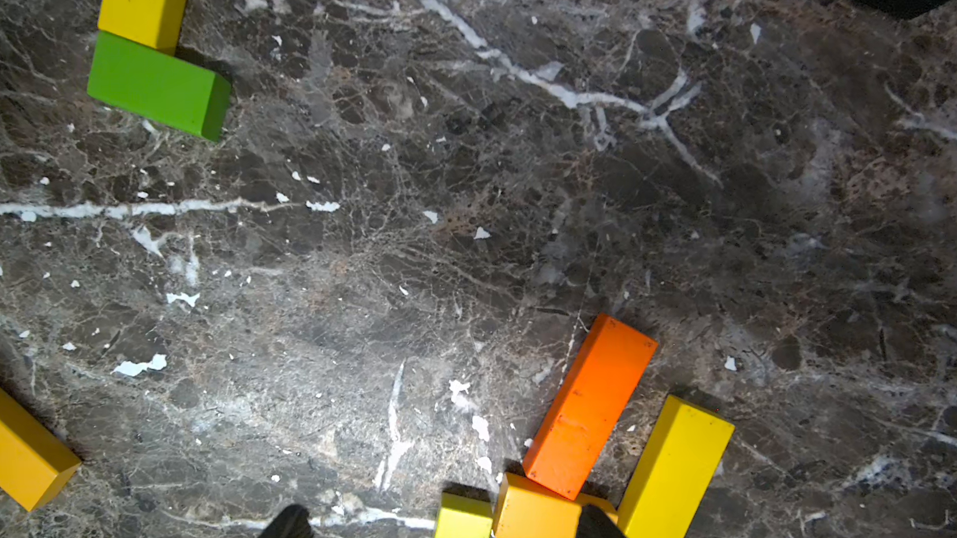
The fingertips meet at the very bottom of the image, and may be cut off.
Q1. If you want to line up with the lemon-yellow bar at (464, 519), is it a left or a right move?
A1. Right.

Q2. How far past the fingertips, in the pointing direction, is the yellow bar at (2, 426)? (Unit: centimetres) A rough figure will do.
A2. 9 centimetres.

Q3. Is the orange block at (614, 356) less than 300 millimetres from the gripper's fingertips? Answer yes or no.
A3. Yes.

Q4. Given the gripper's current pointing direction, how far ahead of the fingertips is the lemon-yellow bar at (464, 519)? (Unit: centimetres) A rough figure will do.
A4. 7 centimetres.

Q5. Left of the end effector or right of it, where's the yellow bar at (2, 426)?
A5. Left.

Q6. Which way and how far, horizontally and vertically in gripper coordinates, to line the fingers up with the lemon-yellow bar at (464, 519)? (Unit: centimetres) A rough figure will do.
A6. 1 centimetre right / 10 centimetres down.

